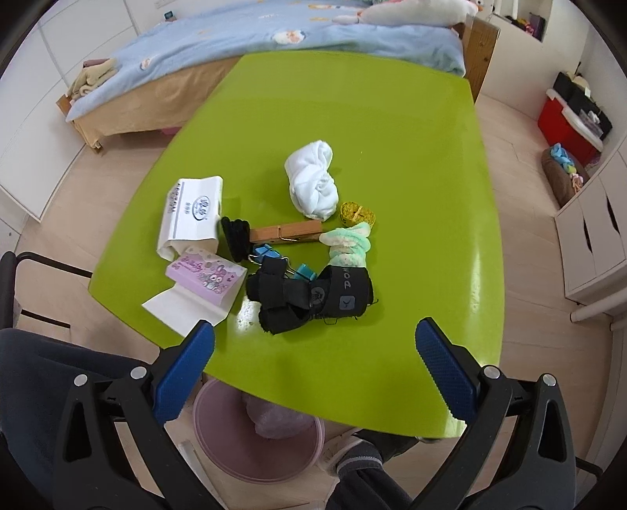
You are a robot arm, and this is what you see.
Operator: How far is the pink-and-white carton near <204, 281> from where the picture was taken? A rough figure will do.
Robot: 18 cm
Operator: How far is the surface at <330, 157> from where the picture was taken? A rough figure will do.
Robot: 21 cm
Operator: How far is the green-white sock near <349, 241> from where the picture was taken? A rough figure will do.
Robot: 17 cm
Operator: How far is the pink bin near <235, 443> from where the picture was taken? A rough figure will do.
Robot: 34 cm
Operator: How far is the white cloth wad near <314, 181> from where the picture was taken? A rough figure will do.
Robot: 18 cm
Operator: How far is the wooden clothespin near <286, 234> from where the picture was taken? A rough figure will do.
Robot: 19 cm
